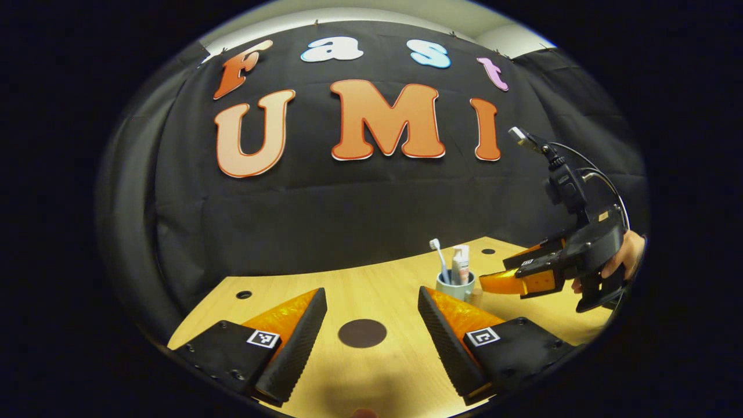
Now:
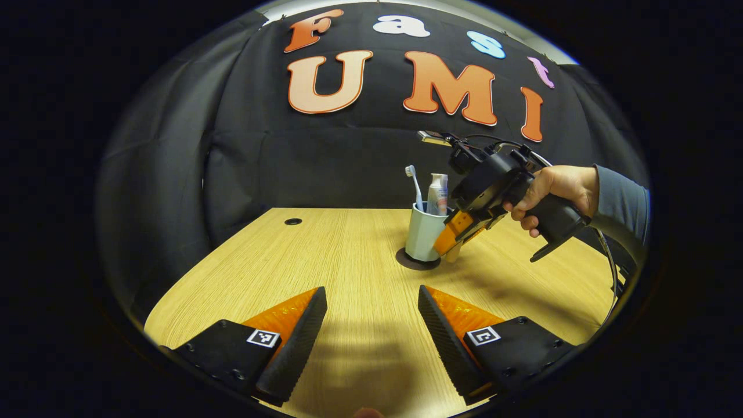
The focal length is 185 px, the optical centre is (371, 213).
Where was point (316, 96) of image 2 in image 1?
[242, 155]
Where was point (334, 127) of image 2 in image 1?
[264, 191]
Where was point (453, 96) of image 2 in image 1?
[389, 130]
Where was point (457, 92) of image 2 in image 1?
[394, 124]
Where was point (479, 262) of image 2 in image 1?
hidden
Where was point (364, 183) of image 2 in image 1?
[307, 247]
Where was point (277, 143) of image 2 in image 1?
[215, 212]
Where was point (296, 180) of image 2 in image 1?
[241, 249]
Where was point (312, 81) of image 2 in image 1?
[236, 137]
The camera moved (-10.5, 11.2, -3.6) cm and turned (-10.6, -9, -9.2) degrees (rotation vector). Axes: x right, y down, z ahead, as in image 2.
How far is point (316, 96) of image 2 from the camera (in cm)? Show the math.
Same point in image 1: (242, 155)
Lens distortion: too large to triangulate
Depth ≈ 50.0 cm
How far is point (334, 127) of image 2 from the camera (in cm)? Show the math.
Same point in image 1: (264, 191)
Lens distortion: too large to triangulate
Depth ≈ 56.2 cm
